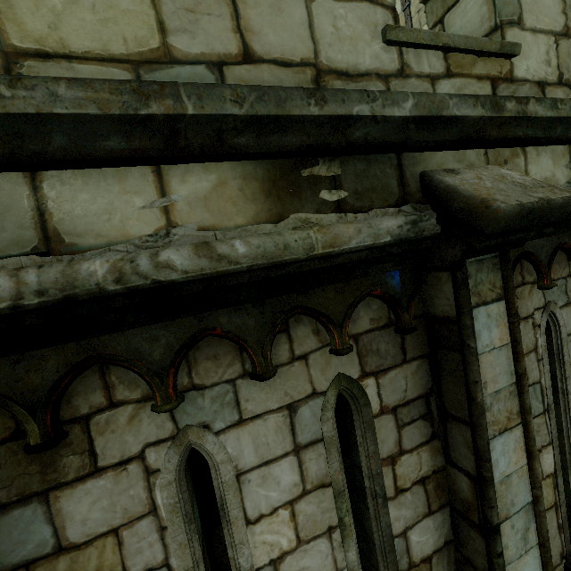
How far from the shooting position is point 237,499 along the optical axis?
164cm

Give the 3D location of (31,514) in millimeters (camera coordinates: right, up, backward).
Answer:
(-1178, -1062, -1325)

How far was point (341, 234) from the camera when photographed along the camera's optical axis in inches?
62.4

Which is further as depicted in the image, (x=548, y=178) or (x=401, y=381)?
(x=548, y=178)

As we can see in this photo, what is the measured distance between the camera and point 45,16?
3.78ft

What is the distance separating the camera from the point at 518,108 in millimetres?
1911

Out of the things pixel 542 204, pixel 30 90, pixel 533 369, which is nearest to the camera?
pixel 30 90

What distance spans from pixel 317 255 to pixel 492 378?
154 centimetres

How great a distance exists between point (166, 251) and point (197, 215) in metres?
0.22

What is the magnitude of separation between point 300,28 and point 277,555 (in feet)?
9.97

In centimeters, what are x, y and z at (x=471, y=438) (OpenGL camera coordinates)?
(125, -103, -191)

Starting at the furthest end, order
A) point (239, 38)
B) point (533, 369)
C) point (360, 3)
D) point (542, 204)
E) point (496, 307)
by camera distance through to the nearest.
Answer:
point (533, 369) > point (496, 307) > point (360, 3) > point (542, 204) > point (239, 38)

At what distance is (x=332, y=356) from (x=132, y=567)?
1524 millimetres

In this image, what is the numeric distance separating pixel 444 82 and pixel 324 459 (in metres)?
2.59

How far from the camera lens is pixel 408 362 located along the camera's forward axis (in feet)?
6.83

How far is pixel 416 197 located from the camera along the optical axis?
5.92 ft

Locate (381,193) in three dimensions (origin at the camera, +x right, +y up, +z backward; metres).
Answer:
(0.58, 0.55, -1.71)

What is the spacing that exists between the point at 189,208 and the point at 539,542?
3.37 meters

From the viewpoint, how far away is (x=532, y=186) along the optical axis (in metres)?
1.72

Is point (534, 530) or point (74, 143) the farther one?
point (534, 530)

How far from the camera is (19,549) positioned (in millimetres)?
1310

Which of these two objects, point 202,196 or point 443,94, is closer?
point 202,196

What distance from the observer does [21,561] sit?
132cm
